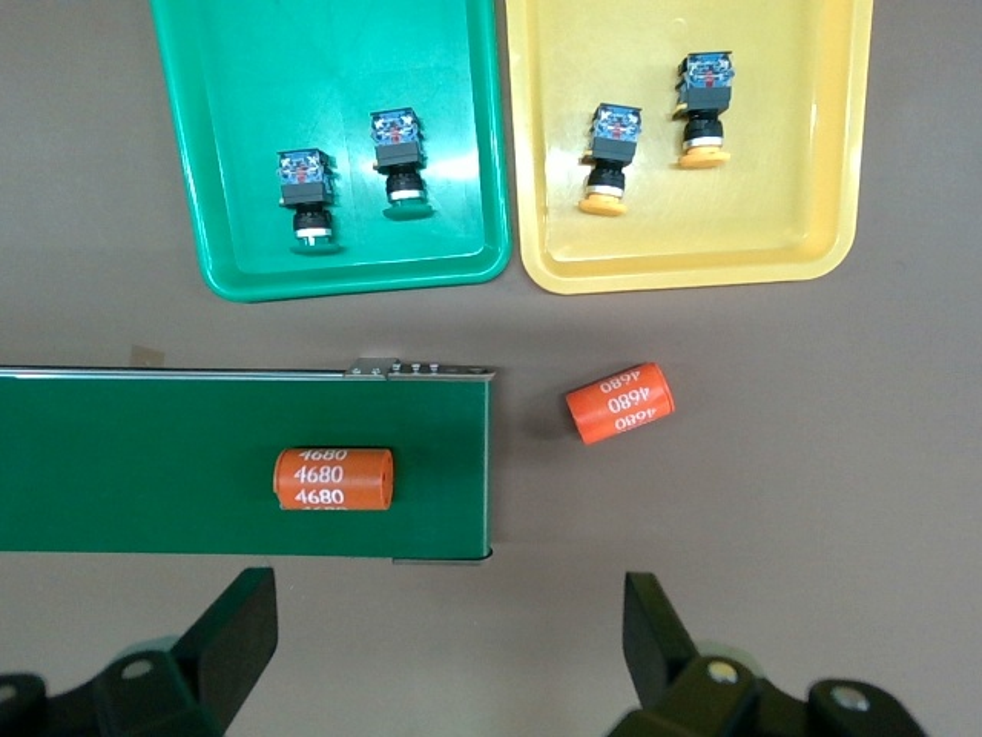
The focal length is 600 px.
**Is the orange cylinder at [312, 476] narrow enough for a parallel gripper with a 2.3 cm stroke? Format: JSON**
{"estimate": false}

**Which is it in the photo: is the yellow tray at [769, 215] to the left or to the right of the orange cylinder at [312, 476]? Format: JSON**
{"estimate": "right"}

**To bring the green tray at [267, 76] to the yellow tray at [769, 215], should the robot move it toward the left or the right side of the image? Format: JSON**
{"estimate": "right"}

